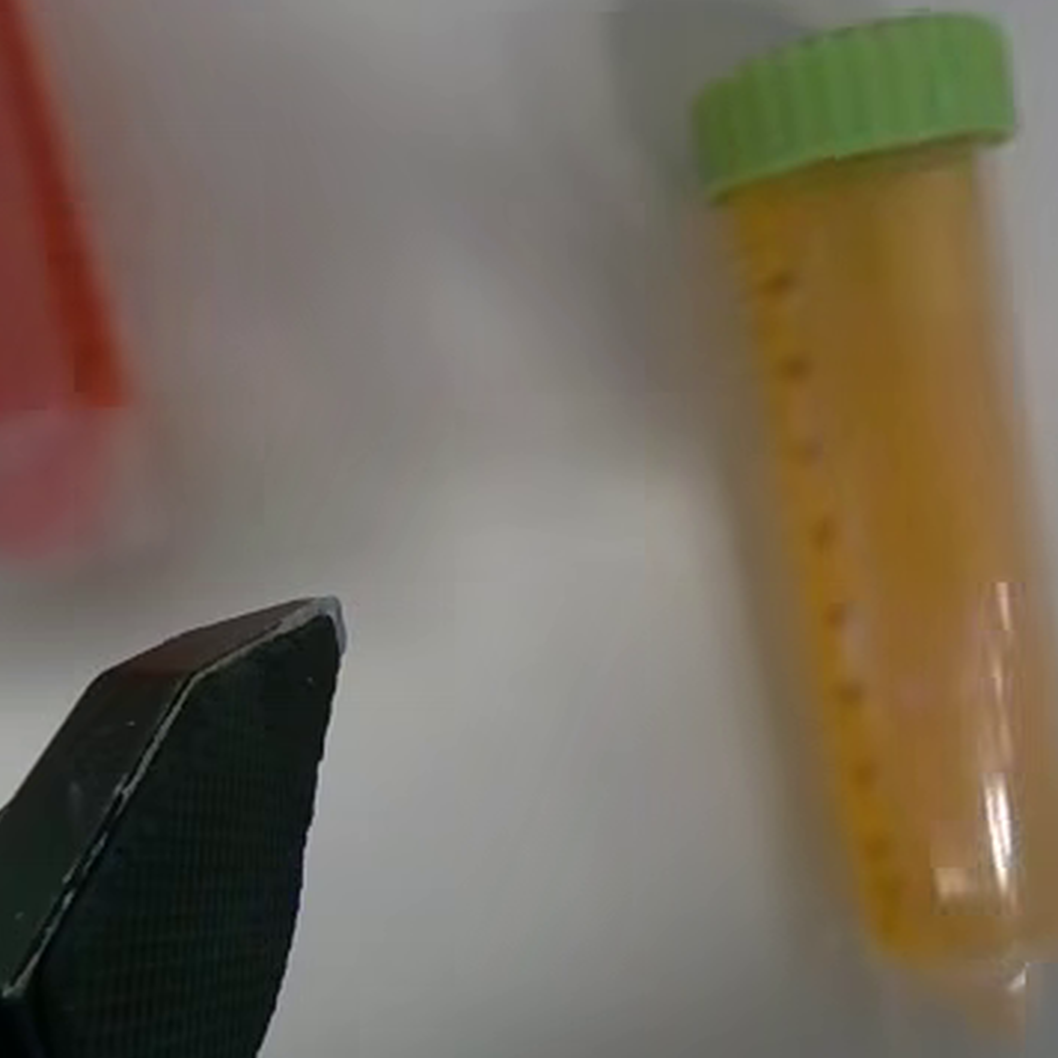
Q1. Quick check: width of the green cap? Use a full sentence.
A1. The estimated width of the green cap is 12 mm.

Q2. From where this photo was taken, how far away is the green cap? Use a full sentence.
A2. In this image, the depth of the green cap is roughly 115 mm.

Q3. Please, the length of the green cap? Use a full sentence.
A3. At its longest, the green cap measures roughly 33 mm.

